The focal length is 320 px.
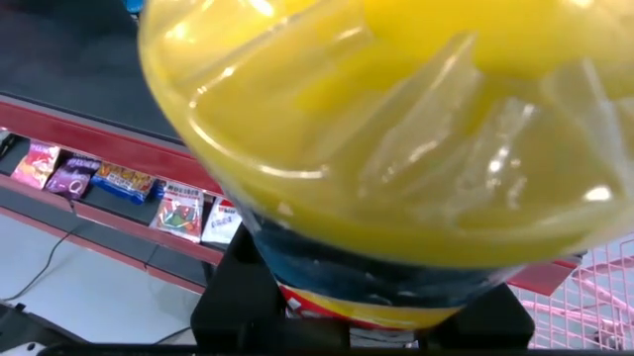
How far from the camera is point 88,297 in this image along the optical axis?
3.658 feet

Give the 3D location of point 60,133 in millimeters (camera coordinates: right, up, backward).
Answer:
(-280, 52, -357)

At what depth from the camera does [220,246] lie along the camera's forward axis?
0.696 metres

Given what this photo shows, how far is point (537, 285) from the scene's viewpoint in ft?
0.887

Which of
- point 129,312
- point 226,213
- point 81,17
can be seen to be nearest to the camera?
point 81,17

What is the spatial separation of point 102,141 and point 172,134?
8.6cm

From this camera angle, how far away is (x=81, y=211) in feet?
2.625

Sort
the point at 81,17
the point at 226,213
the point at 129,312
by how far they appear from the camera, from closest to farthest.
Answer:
1. the point at 81,17
2. the point at 226,213
3. the point at 129,312

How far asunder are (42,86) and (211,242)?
1.361ft

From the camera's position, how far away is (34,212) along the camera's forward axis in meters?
1.195

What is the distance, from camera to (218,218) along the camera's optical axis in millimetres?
697

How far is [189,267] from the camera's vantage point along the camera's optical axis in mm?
1094

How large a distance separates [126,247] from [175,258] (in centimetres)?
19.0

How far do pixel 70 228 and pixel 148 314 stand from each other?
441 mm

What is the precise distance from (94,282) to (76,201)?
51.1 cm

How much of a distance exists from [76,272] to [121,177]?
0.645 m

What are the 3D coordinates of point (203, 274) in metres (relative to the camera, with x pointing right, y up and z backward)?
(-0.370, -0.313, -1.079)

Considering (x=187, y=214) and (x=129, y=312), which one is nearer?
(x=187, y=214)

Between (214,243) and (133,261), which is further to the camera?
(133,261)

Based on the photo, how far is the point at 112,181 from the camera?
76.4 centimetres

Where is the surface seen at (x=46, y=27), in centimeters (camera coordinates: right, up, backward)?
(-36.8, 21.0, -44.4)

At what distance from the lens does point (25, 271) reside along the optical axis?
117.6 cm
